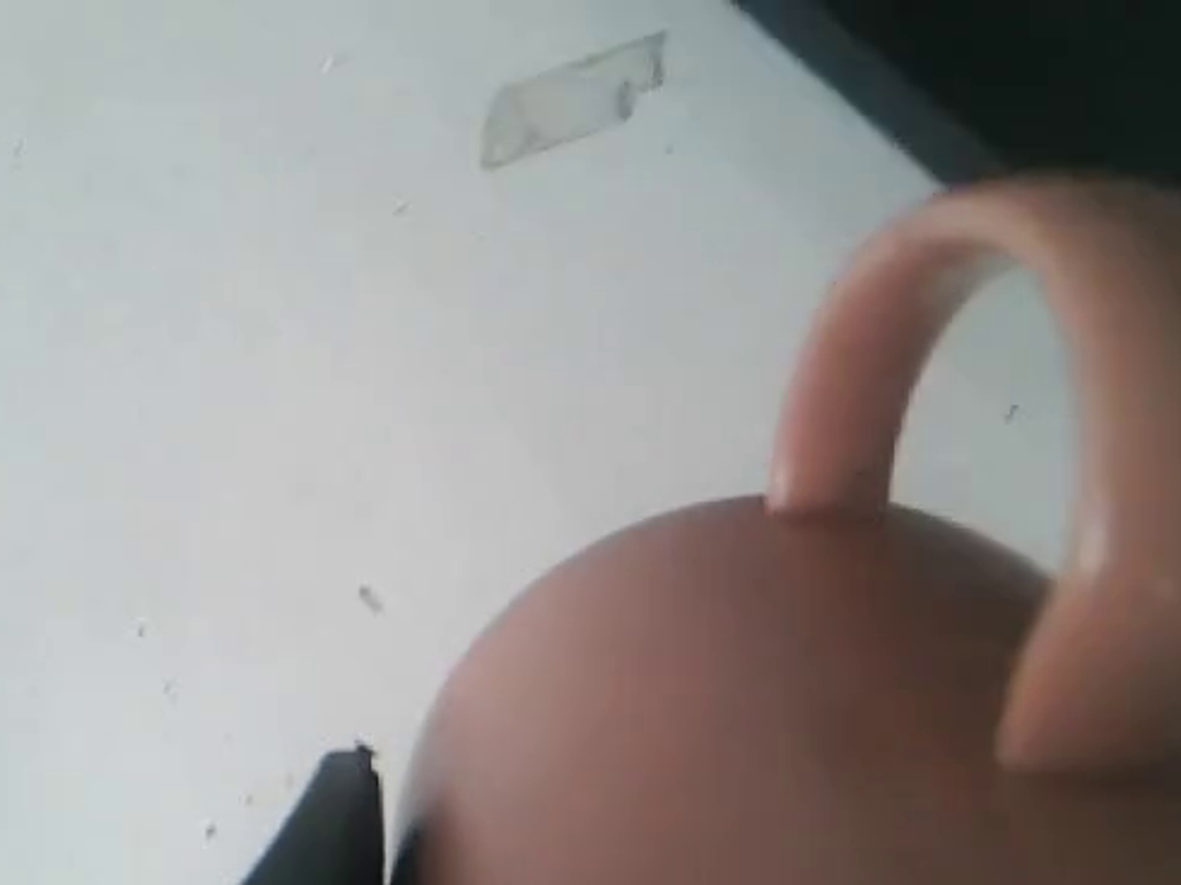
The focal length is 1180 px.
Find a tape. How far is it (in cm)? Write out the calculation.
Position in the image: (574, 100)
Opposite edges: (482, 133), (664, 69)
Size in pixels = sqrt((664 - 482)^2 + (133 - 69)^2) = 193 px
True size ≈ 4.8 cm
Distance = focal length * true size / size in pixels = 1180 * 4.8 / 193 = 29.3 cm
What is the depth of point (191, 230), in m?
0.312
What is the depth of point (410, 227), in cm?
30.1
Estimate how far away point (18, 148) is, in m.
0.328
